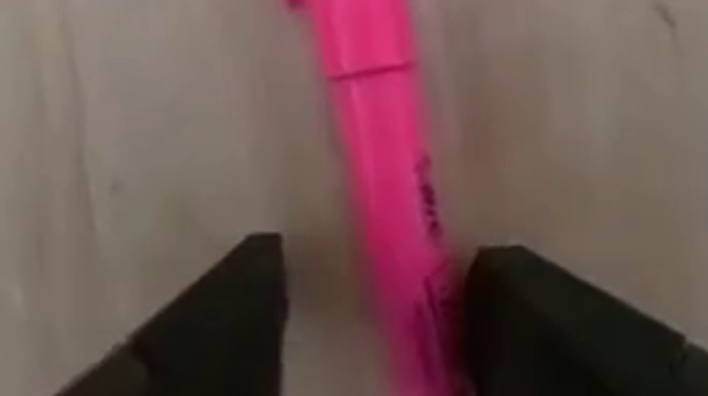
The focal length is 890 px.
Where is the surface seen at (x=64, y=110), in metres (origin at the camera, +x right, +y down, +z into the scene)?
(-0.035, -0.011, 0.105)

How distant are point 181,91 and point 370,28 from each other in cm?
2.4

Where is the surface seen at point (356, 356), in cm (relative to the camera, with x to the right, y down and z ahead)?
(0.0, 1.9, 10.8)

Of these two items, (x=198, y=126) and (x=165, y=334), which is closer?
(x=165, y=334)

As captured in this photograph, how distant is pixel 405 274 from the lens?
0.324 feet

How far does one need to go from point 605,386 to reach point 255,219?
47mm

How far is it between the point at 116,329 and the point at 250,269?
2.5 centimetres

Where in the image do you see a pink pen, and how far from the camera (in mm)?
(340, 31), 95 mm

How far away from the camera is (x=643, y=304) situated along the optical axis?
11.0 centimetres

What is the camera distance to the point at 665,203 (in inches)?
4.24

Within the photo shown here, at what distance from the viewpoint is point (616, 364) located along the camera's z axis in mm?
74

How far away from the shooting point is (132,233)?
107mm

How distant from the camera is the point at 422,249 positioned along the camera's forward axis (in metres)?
0.099

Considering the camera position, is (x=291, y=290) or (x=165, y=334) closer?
(x=165, y=334)

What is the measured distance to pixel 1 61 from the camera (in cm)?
10.4

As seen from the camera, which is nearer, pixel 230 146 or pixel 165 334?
pixel 165 334

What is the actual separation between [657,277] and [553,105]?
2.4 cm

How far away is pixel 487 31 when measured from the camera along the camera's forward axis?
0.342 ft
